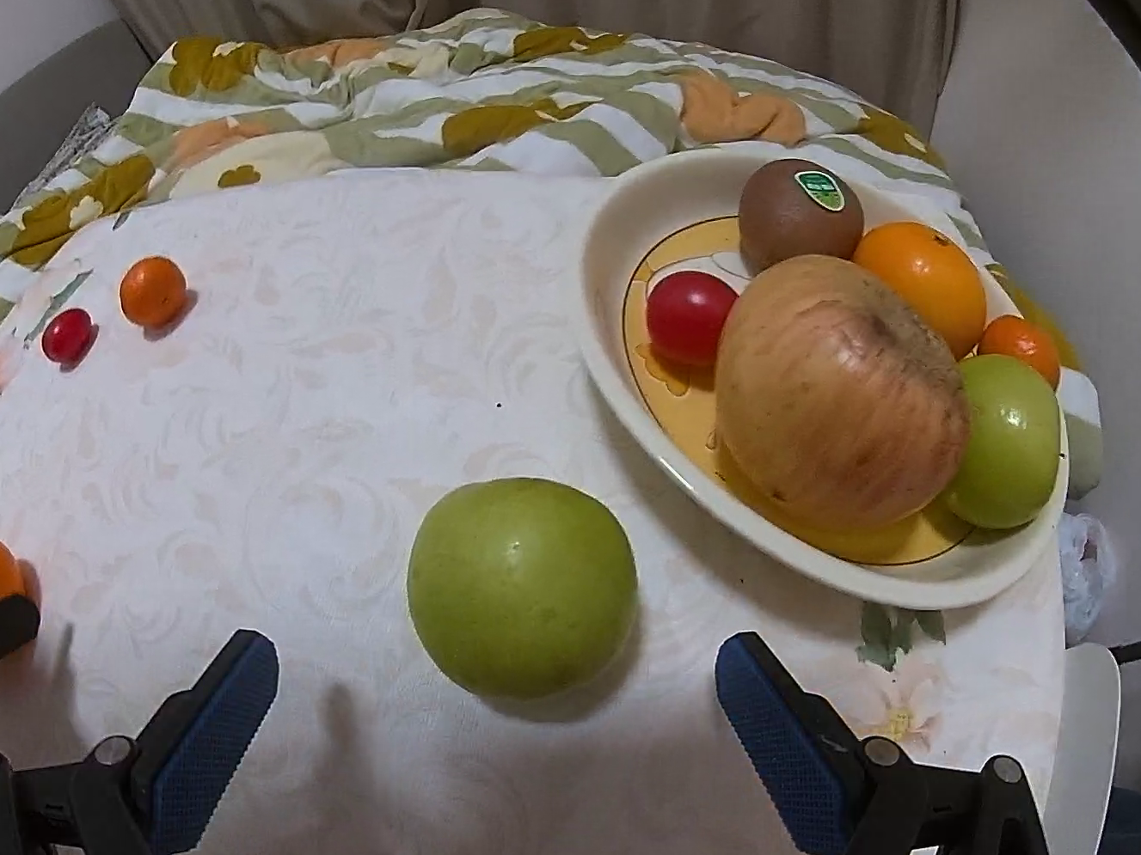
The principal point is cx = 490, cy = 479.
**If the camera's axes are x right, y down, z forward, what are the coordinates of the kiwi relative to the camera, in inches?**
(4.3, -4.0, 5.7)

**Please state where the green apple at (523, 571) is relative to the camera as three numbers (x, y, z) in inches, using axes x right, y down, z forward.**
(0.2, 0.6, 3.8)

